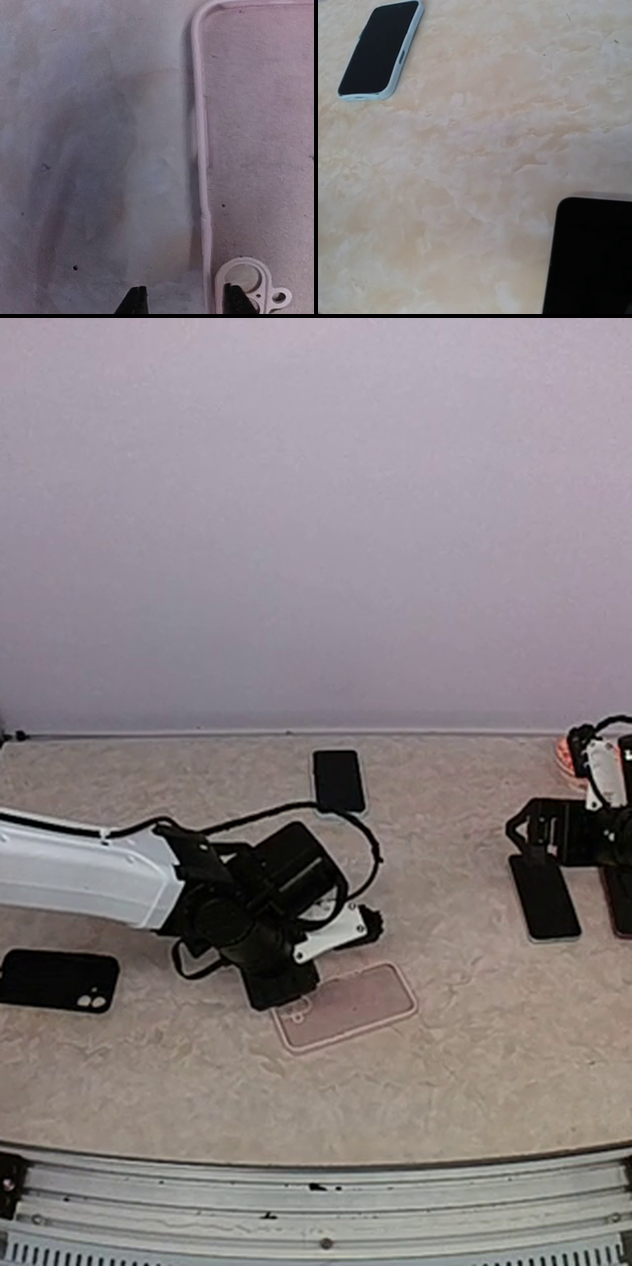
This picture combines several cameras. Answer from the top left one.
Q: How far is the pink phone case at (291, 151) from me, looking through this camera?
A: 4.0 in
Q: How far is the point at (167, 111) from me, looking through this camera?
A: 4.6 in
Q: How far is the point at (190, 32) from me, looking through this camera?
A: 4.4 in
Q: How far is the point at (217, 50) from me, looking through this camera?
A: 4.3 in
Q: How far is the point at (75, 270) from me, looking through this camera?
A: 5.6 in
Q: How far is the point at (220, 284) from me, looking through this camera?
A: 4.5 in
